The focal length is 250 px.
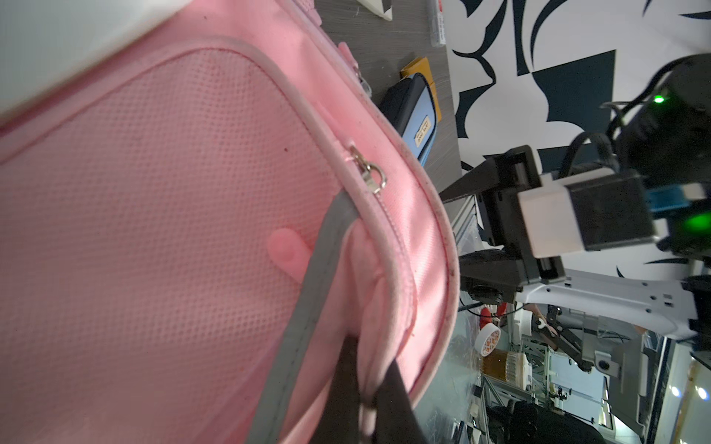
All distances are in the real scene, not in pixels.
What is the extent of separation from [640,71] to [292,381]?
0.73 metres

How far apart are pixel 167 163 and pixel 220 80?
1.30 inches

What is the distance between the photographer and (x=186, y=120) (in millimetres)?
87

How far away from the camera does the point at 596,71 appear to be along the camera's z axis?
0.49 meters

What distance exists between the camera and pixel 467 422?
70.7 centimetres

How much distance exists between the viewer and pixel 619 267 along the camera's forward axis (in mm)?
612

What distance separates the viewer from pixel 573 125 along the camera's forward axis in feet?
1.80

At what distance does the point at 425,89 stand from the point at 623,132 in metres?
0.25

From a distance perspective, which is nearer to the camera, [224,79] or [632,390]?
[224,79]

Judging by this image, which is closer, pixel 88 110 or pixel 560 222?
pixel 88 110

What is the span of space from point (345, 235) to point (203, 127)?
0.202ft

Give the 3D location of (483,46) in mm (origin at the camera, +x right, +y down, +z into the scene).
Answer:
(278, -363, 581)

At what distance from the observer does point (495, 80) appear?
59.4cm

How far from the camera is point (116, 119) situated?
8.3cm

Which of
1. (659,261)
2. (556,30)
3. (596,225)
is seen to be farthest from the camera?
(659,261)

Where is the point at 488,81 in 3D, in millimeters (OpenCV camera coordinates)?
(303, -298, 603)

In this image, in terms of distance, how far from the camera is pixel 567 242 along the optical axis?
0.13m

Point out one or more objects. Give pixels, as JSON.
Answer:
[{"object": "grey strip", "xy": [308, 300]}]
